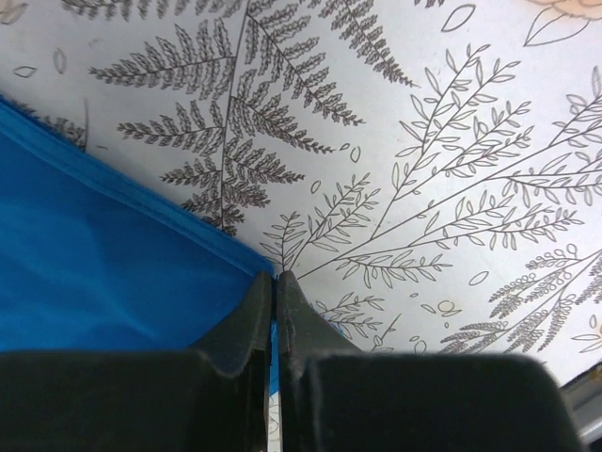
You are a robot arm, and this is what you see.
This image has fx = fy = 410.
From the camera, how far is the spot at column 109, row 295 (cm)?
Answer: 15.5 cm.
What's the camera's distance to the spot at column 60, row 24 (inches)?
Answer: 4.5 in.
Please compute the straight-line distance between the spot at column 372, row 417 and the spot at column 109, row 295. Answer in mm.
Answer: 149 mm.
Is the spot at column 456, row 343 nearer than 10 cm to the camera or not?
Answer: Nope.
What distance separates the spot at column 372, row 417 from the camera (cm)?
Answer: 3.1 cm.
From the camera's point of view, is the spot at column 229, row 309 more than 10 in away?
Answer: Nope.
